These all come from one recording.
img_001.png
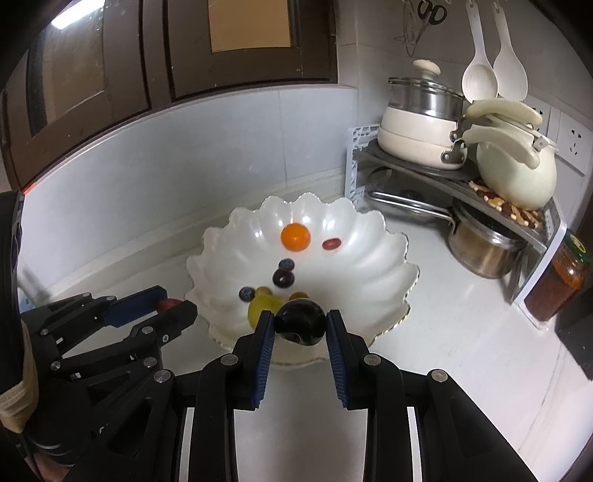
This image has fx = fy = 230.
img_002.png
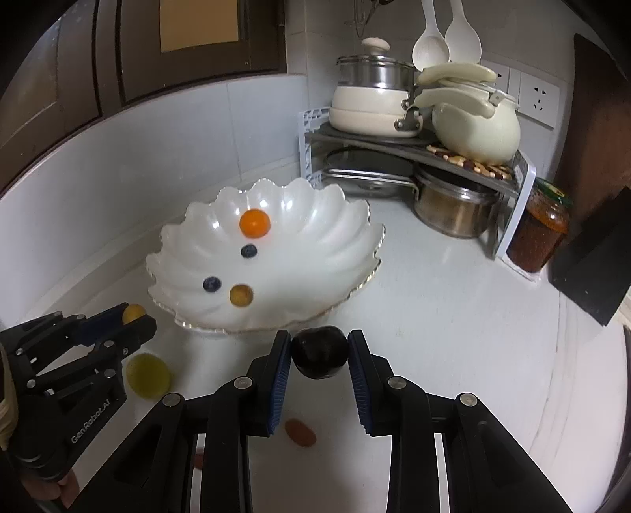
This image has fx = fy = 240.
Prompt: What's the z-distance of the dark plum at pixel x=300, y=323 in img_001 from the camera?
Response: Its depth is about 11.4 cm.

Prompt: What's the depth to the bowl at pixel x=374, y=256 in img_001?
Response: The camera is 31.4 cm from the bowl at pixel x=374, y=256 in img_001.

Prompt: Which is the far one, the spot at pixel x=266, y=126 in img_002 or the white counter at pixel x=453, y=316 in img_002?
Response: I'd go with the spot at pixel x=266, y=126 in img_002.

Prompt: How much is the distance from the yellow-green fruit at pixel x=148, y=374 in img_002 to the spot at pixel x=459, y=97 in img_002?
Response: Somewhere around 45.7 cm.

